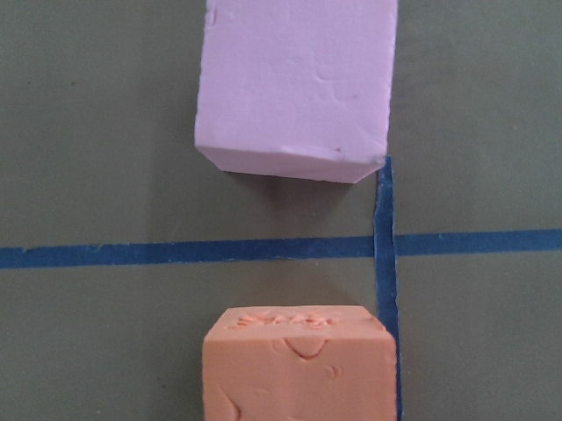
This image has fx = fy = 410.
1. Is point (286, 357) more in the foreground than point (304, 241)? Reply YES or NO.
YES
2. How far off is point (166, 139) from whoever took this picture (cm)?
20.8
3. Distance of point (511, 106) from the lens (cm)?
20.3
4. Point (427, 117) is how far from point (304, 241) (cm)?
8.7
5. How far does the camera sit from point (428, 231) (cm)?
20.0
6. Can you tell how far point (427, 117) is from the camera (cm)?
20.3
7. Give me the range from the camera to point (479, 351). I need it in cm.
19.6
